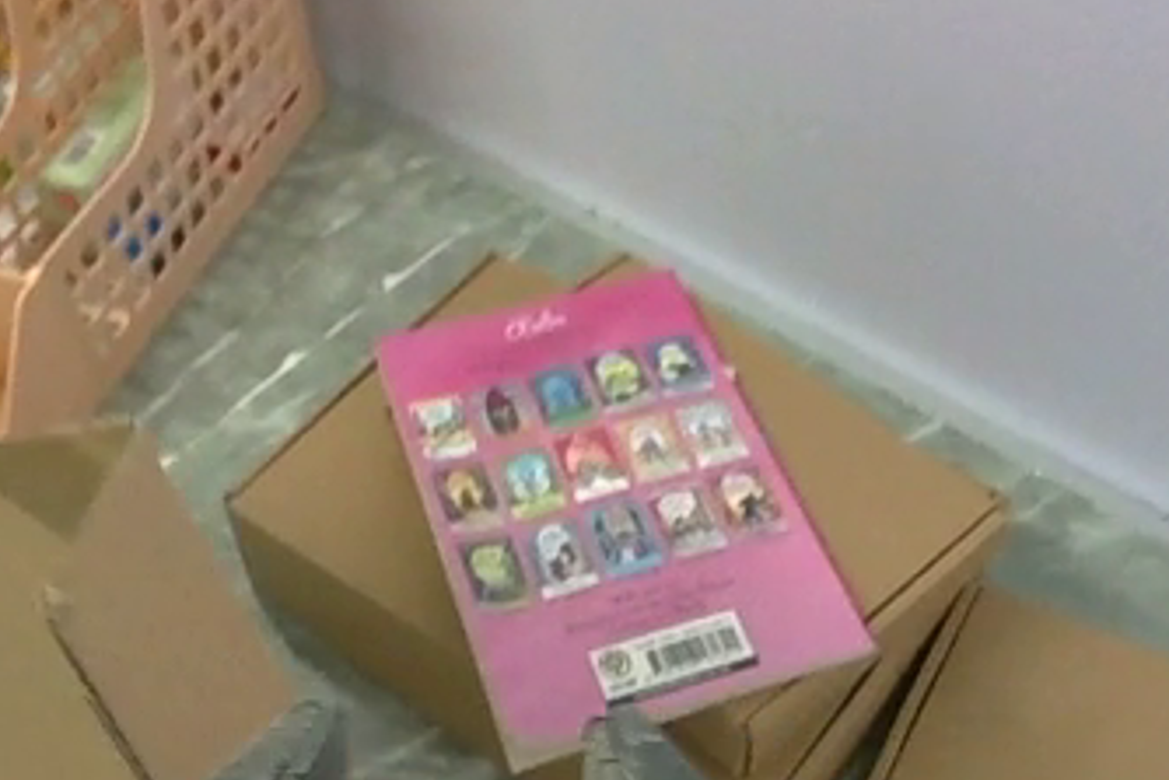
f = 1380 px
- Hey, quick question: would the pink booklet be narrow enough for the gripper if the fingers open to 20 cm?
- yes
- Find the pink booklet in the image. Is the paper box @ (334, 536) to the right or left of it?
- left
